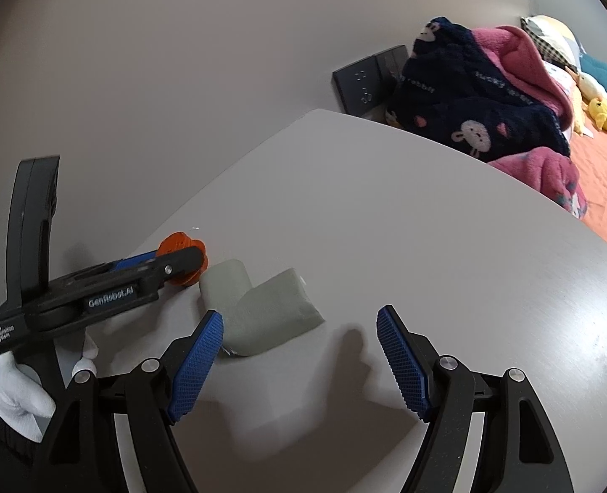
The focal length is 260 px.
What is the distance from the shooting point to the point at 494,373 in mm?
91

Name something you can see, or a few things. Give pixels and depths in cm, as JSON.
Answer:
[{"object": "dark wall socket plate", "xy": [367, 85], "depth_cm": 32.7}, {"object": "cap", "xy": [180, 245], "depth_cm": 18.2}]

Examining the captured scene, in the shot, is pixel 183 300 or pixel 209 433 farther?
pixel 183 300

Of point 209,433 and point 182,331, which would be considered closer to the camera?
point 209,433

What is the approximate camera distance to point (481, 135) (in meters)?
0.234

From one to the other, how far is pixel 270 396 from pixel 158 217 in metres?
0.248

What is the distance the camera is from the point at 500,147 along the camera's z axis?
0.224 m

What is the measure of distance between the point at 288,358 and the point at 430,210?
0.133 metres

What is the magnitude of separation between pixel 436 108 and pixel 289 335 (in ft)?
1.057

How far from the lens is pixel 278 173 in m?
0.247

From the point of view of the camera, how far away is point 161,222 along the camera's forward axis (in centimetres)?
28.2

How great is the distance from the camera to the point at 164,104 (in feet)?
0.694

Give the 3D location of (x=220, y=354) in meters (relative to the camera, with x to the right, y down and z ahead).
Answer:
(-0.054, 0.071, 0.152)

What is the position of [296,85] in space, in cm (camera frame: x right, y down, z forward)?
(-0.9, -20.4, 28.2)

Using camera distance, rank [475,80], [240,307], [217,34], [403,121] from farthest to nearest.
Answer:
[403,121]
[475,80]
[217,34]
[240,307]

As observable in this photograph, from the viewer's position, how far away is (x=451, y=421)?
0.156 feet

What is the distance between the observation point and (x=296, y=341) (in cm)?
14.2

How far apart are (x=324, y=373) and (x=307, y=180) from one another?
16.1cm
